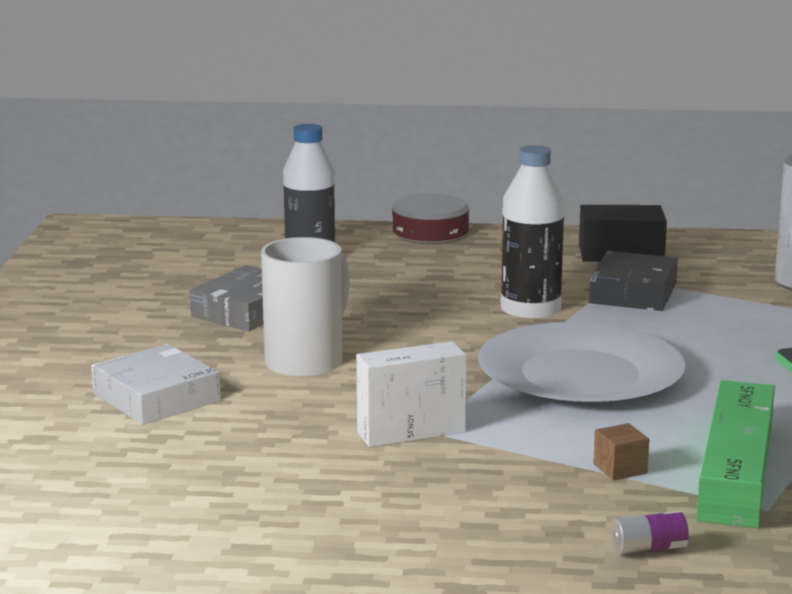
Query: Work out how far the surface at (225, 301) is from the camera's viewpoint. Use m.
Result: The camera is 1.64 metres from the surface at (225, 301).
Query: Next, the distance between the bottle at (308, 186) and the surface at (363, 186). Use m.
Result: Just about 3.44 metres.
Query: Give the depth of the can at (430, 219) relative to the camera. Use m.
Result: Maybe 1.86 metres.
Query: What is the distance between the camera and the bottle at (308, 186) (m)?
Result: 1.76 metres or so.
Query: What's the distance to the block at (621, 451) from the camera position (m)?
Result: It's roughly 1.33 metres from the lens.
